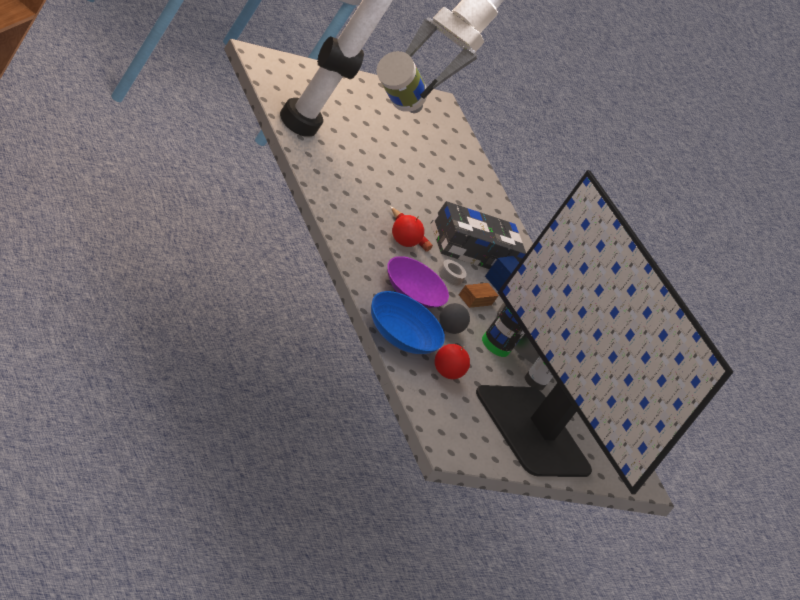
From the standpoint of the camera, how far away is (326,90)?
18.454ft

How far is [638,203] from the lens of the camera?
7.607 metres

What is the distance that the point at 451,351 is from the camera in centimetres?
526.3

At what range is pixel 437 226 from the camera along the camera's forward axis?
5.652 metres

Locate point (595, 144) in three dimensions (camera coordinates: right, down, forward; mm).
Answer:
(516, -411, 7729)

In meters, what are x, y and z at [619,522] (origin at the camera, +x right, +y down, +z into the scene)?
(0.482, 0.488, 6.422)

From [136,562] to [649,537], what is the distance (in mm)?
1440

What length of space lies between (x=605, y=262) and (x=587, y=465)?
1.265 feet

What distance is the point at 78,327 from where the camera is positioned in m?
5.899

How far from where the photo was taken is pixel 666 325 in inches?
199.82

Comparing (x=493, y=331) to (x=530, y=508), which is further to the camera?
(x=530, y=508)

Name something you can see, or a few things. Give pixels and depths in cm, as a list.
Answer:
- box [475, 236]: 560.7 cm
- monitor [602, 347]: 518.6 cm

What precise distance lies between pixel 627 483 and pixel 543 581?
3.327 feet

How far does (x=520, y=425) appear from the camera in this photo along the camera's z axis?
17.351 feet

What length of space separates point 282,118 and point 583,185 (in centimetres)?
71.5

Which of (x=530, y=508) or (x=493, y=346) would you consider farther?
(x=530, y=508)

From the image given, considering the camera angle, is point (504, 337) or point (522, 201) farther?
point (522, 201)

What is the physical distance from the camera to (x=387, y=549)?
19.334 ft
